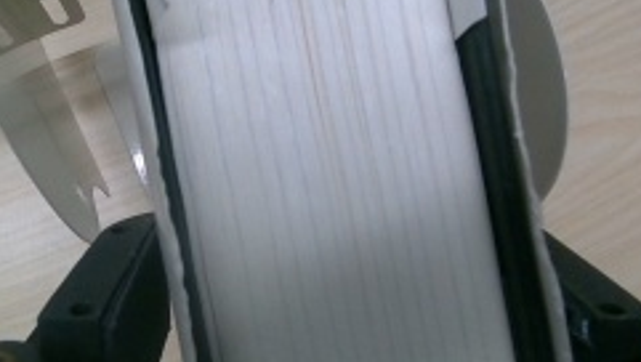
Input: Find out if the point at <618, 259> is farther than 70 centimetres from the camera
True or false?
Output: False
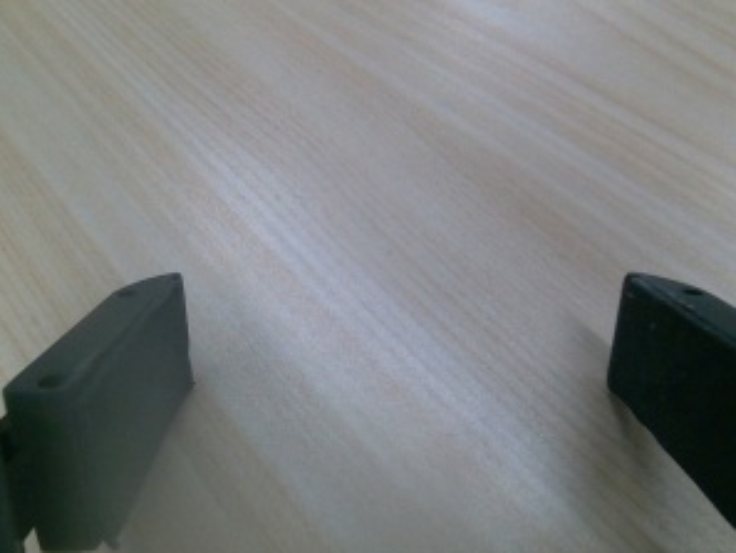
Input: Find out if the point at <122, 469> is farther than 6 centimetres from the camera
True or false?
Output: True
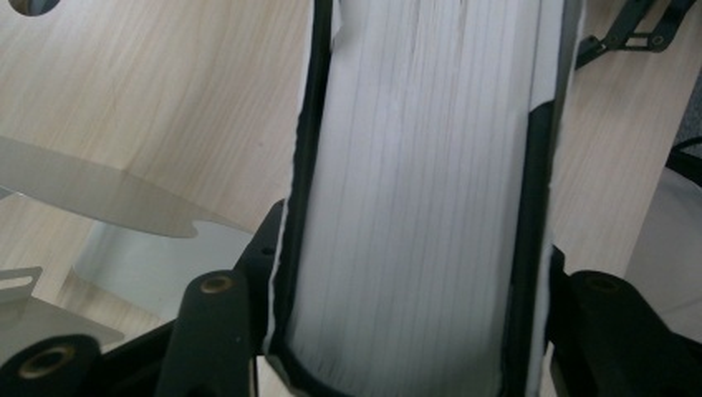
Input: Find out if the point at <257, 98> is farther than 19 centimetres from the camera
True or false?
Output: True
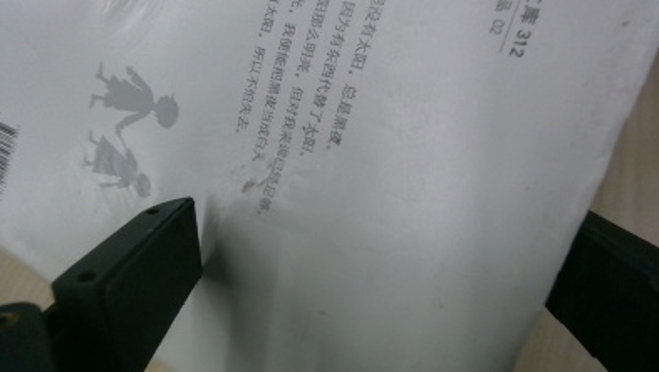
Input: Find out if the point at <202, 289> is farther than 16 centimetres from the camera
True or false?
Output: False
